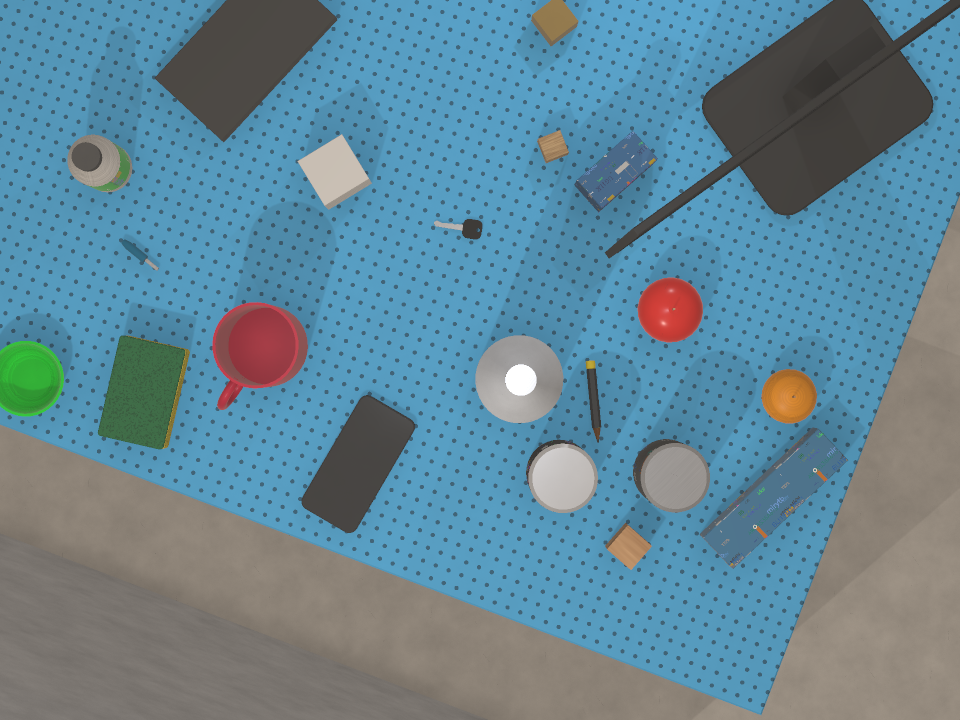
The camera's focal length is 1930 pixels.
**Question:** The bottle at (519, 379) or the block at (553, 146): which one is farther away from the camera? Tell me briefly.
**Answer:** It's the block.

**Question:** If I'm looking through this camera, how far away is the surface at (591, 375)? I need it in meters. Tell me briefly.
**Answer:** Its depth is about 2.15 m.

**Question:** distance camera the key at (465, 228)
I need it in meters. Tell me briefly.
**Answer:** It's roughly 2.15 m from the lens.

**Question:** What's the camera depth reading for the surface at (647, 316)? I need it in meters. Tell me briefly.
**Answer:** The surface at (647, 316) sits about 2.10 m away.

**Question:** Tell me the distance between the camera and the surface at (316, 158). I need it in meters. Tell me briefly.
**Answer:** The depth is 2.10 m.

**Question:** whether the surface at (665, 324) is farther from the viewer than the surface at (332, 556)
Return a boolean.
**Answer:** False

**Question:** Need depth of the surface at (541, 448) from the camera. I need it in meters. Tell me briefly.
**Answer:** 2.09 m.

